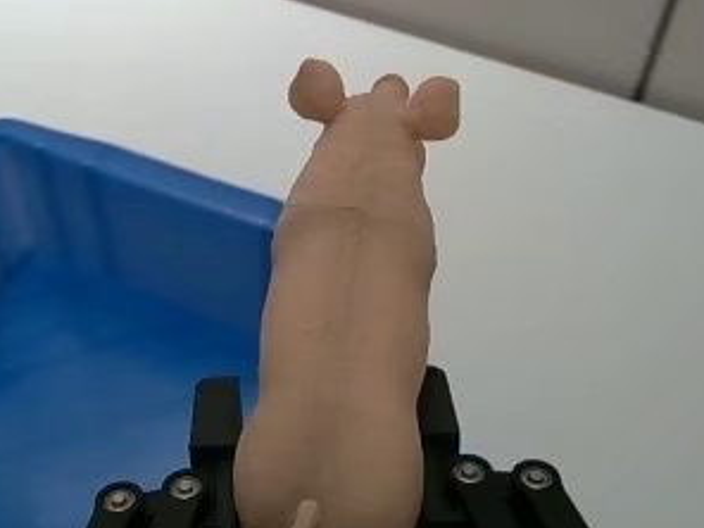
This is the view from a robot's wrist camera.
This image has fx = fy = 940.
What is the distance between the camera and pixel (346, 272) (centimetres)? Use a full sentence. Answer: In this image, the depth of pixel (346, 272) is roughly 16.1 centimetres.
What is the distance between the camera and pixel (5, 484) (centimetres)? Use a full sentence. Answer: In this image, the depth of pixel (5, 484) is roughly 33.9 centimetres.
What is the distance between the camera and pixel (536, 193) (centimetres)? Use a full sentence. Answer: In this image, the depth of pixel (536, 193) is roughly 45.5 centimetres.
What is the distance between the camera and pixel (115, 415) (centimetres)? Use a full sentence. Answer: In this image, the depth of pixel (115, 415) is roughly 35.9 centimetres.
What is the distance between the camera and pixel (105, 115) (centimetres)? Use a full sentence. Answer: In this image, the depth of pixel (105, 115) is roughly 47.4 centimetres.
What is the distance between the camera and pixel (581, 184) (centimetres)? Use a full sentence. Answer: In this image, the depth of pixel (581, 184) is roughly 46.0 centimetres.
